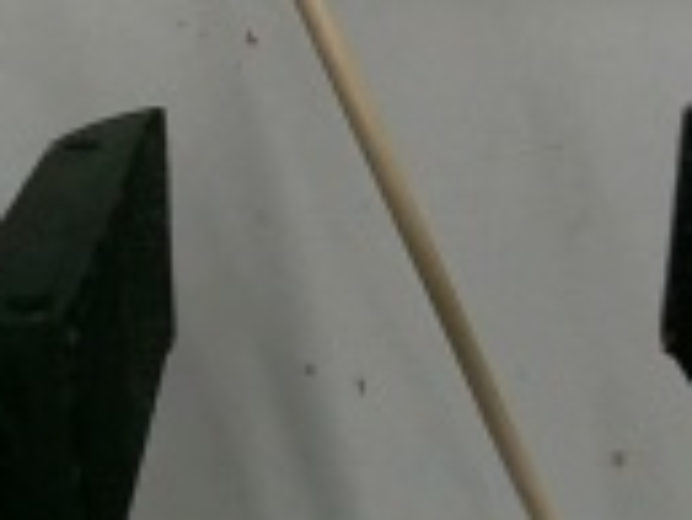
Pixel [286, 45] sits 14.9 cm from the camera.
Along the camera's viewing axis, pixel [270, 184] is 14.4 cm out.
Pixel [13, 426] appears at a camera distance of 7.0 cm.
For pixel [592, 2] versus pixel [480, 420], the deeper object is pixel [592, 2].
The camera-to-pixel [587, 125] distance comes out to 17.6 cm.
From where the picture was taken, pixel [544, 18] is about 17.5 cm away.
